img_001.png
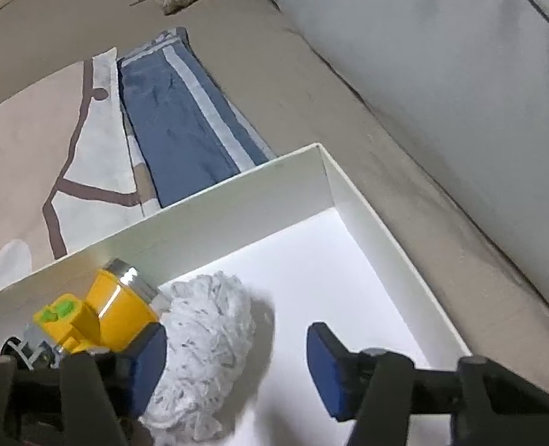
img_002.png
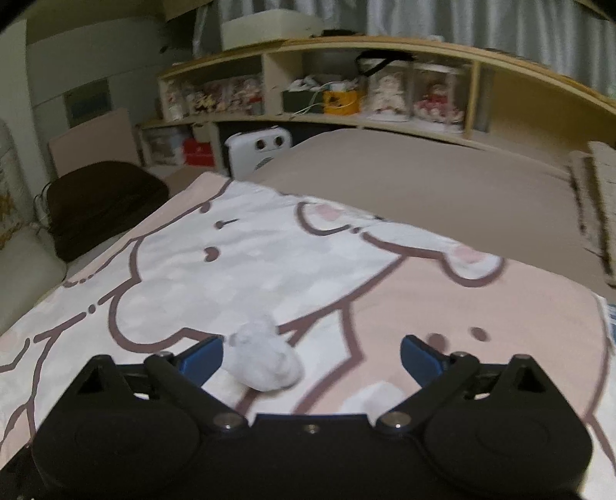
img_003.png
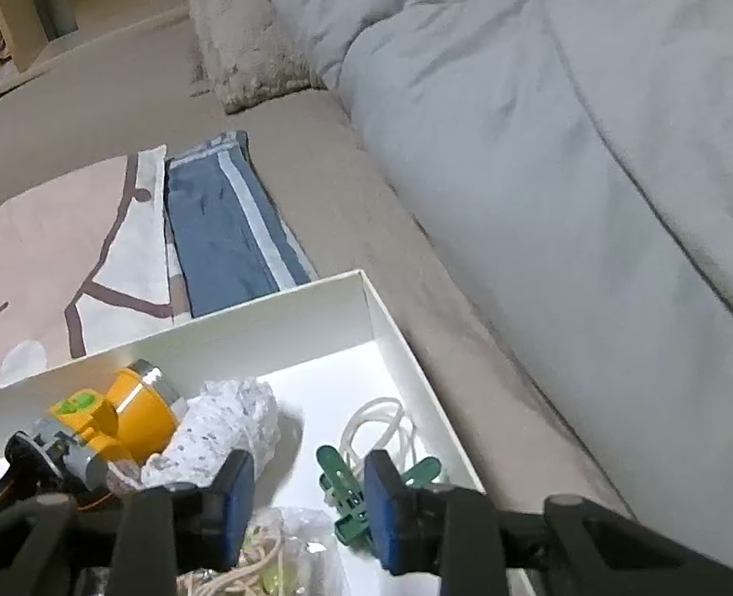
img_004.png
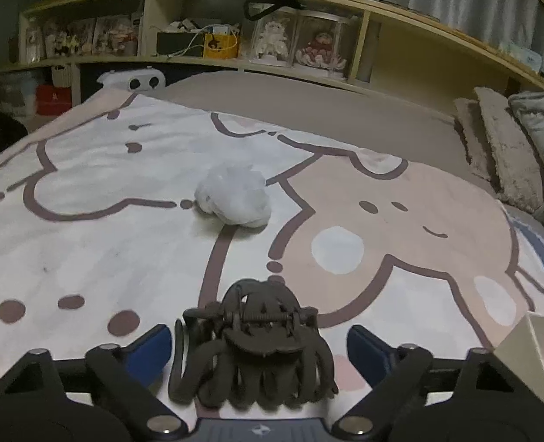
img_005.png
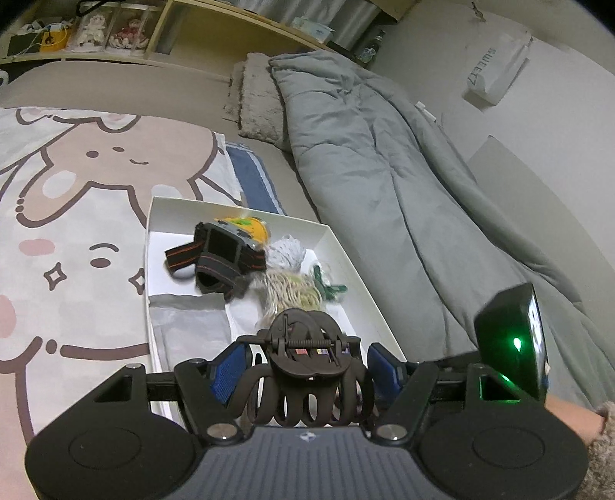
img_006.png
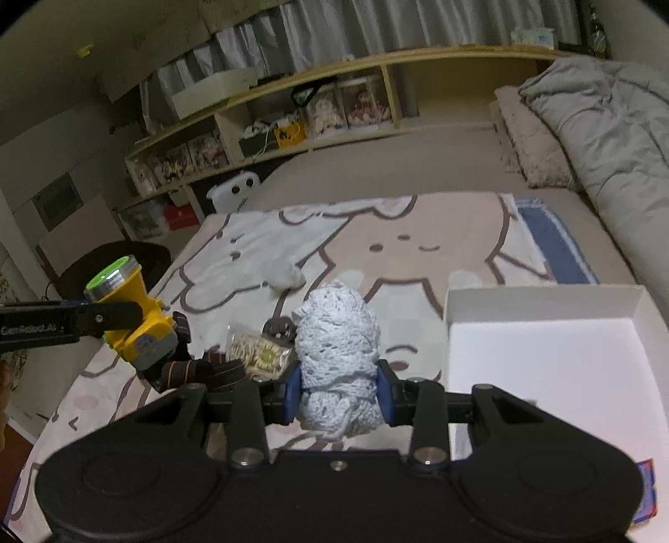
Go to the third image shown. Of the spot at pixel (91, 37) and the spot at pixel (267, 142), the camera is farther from the spot at pixel (91, 37).
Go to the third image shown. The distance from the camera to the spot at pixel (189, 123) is 0.65m.
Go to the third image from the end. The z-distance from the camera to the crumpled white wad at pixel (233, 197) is 0.25m.
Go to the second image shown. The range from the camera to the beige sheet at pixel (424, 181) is 0.53m.
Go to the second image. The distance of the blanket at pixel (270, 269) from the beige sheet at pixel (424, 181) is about 0.38m.
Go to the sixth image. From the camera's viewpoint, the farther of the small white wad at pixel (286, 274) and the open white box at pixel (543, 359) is the small white wad.
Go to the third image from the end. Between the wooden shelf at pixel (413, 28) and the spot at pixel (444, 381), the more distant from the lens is the wooden shelf at pixel (413, 28).
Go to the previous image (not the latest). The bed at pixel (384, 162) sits 0.63m from the camera.
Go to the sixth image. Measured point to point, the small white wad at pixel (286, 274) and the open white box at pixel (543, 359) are 0.36m apart.
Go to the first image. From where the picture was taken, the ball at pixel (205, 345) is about 0.20m away.
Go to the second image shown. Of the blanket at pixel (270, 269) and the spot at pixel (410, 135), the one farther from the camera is the spot at pixel (410, 135).
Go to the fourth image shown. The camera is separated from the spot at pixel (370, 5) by 0.76m.
